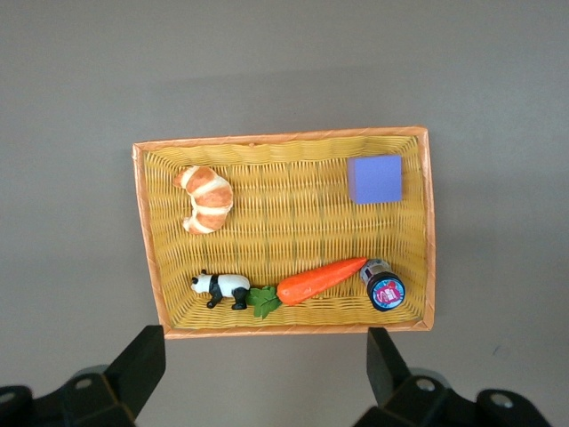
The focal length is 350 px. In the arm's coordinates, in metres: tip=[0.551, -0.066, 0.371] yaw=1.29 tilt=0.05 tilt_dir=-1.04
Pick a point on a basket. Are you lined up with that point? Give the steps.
Basket: pixel (293, 222)
Going straight down, the gripper lands at: (288, 228)
Error right in the picture ≈ 0.008 m
Error up in the picture ≈ 0.009 m
Picture right, in the arm's axes = (cos(yaw), sin(yaw)) = (cos(1.29), sin(1.29)) = (0.277, 0.961)
Picture up, in the arm's axes = (-sin(yaw), cos(yaw)) = (-0.961, 0.277)
Move = error right × picture right + error up × picture up = 0.008 × (0.277, 0.961) + 0.009 × (-0.961, 0.277) = (-0.006, 0.010) m
Goal = tip + move = (0.551, -0.066) + (-0.006, 0.010) = (0.545, -0.056) m
Distance to move = √((-0.006)² + 0.010²) = 0.012 m
Lined up (within 0.02 m)? 0.012 < 0.02, so yes
